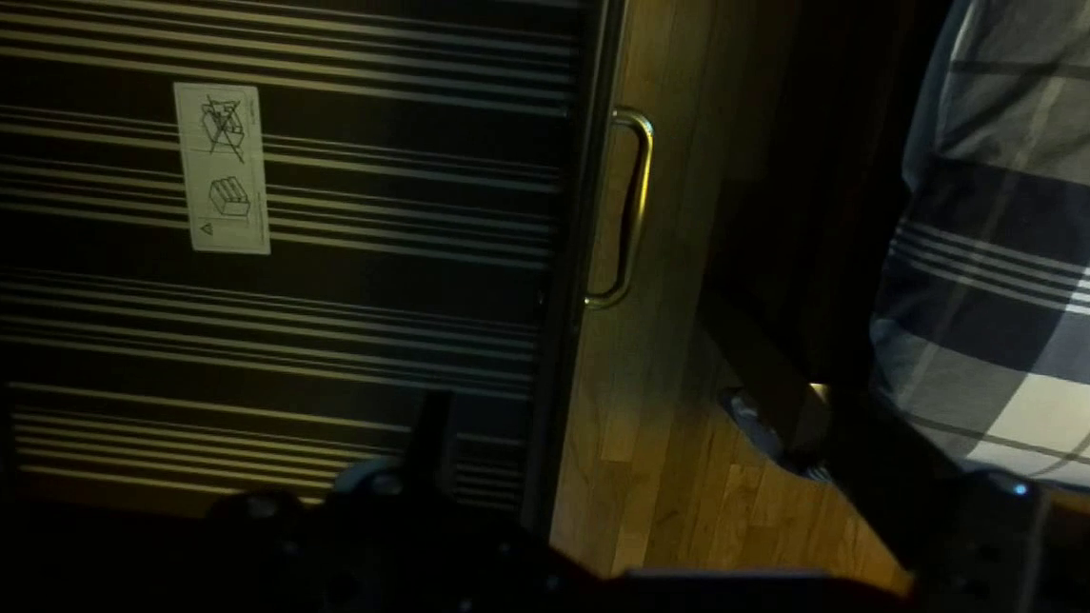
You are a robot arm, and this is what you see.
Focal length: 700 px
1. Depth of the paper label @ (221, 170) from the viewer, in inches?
16.2
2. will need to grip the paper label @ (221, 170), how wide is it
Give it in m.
0.050
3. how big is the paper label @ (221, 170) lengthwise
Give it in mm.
96
